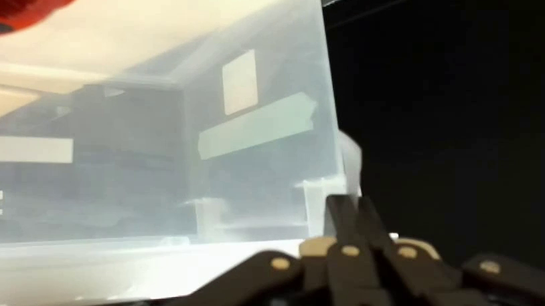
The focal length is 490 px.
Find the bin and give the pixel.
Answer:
(114, 115)

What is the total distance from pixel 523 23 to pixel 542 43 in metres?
0.029

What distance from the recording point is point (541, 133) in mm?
497

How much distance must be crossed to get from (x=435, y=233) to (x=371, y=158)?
0.121 m

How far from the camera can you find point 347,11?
2.168 feet

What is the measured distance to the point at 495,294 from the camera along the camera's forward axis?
0.113 meters

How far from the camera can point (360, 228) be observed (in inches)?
5.58

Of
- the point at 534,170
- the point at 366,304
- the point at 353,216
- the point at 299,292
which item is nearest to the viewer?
the point at 366,304

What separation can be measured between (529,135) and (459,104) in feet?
0.263

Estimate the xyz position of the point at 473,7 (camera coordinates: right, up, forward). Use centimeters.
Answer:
(21.9, 15.9, 54.9)

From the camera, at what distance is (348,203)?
6.29 inches

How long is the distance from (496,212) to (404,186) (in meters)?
0.108

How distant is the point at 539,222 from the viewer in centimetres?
49.2

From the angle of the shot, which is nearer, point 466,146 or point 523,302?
point 523,302

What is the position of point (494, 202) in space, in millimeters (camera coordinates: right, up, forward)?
(234, -52, 521)

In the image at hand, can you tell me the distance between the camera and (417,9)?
0.593 m

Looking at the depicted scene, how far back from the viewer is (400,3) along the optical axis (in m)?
0.609

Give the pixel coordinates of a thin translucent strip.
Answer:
(349,163)

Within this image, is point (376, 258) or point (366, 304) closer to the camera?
point (366, 304)
